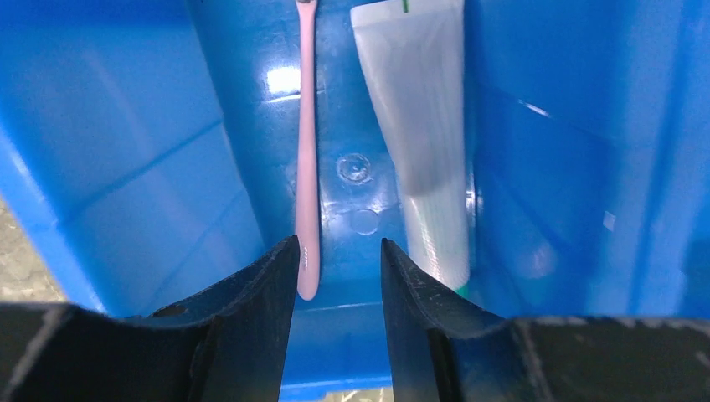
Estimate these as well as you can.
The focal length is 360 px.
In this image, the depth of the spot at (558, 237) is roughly 11.1 centimetres.
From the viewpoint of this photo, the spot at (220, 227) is 17.1 centimetres away.
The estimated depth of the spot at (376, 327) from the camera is 22.0 centimetres.
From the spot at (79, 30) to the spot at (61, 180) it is 4.6 centimetres.
